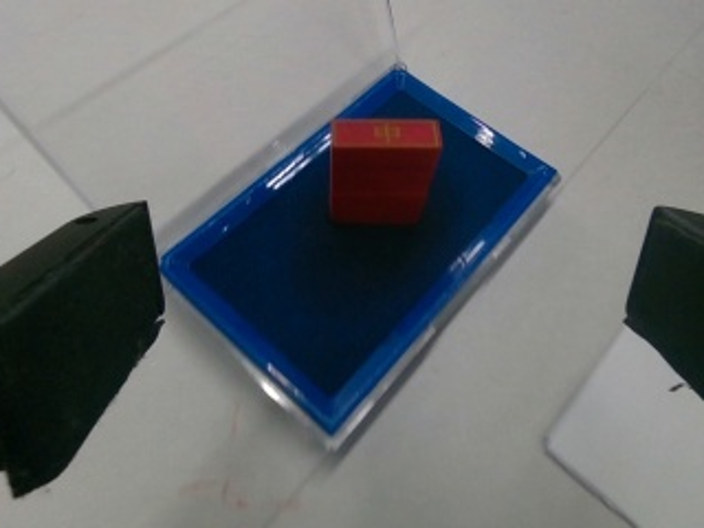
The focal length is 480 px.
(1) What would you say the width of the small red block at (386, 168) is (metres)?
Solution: 0.031 metres
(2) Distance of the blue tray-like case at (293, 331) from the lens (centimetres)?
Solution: 15.4 centimetres
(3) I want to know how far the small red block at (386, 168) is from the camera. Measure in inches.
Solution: 5.7 inches
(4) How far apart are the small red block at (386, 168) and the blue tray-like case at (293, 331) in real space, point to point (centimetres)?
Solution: 5.9 centimetres
